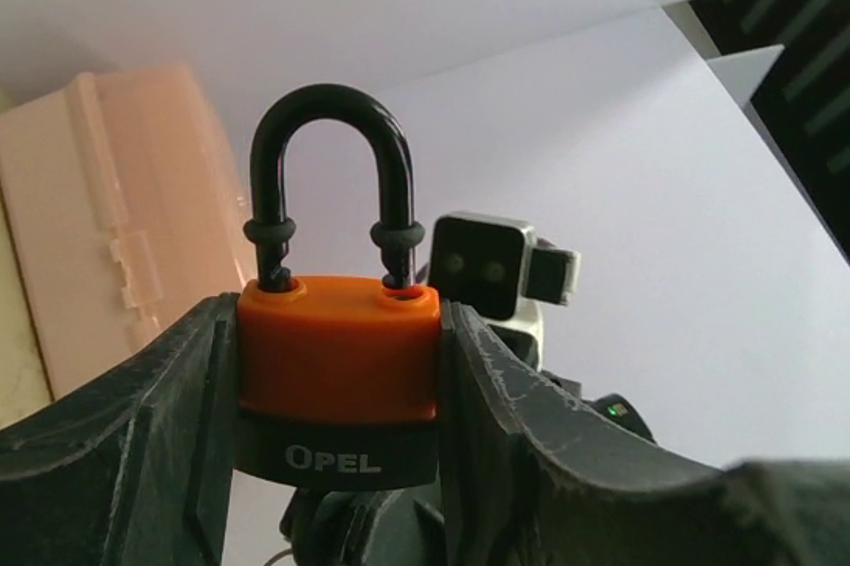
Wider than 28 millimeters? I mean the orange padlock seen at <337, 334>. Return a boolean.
True
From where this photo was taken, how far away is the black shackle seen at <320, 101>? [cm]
The black shackle seen at <320, 101> sits about 12.4 centimeters away.
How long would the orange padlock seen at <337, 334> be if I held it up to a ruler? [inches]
I'd say 3.1 inches.
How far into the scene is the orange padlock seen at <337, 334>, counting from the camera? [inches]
Somewhere near 4.9 inches.
